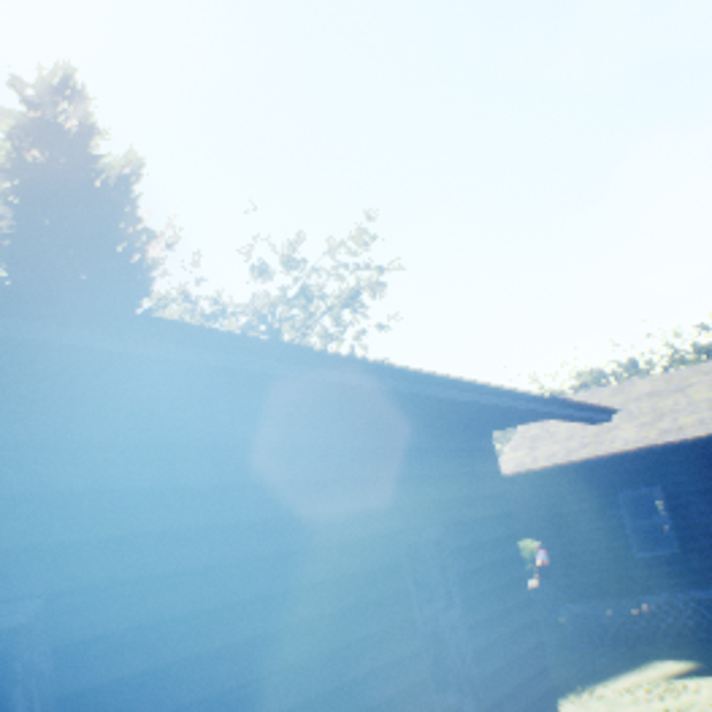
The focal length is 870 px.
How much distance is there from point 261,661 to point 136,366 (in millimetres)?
2760

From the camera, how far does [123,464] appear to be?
4.71 m

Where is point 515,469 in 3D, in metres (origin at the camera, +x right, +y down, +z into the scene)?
(3.84, 2.83, 22.65)

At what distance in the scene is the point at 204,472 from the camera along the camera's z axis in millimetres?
5351

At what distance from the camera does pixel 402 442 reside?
8136mm

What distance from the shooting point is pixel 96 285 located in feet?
62.4

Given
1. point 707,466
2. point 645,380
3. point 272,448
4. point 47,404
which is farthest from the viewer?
point 645,380

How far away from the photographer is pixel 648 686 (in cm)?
1754

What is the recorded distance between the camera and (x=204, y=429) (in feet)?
17.9

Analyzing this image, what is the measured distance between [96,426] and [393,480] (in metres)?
3.67

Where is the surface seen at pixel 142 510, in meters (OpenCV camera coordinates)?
(-1.21, 0.86, 4.75)

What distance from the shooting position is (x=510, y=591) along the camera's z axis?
9.56m

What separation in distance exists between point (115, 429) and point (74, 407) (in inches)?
12.4

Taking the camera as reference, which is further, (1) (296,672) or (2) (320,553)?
(2) (320,553)

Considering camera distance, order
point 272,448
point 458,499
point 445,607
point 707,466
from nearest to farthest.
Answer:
point 272,448 < point 445,607 < point 458,499 < point 707,466

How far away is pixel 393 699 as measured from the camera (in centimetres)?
672

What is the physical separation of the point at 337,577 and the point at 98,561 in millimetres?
2451

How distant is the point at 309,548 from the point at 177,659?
167cm

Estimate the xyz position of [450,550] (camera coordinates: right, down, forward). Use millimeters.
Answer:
(832, 1825, 8445)

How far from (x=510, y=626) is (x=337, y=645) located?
3.57 m

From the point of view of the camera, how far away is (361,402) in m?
6.25

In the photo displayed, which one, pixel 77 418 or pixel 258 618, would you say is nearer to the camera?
pixel 77 418
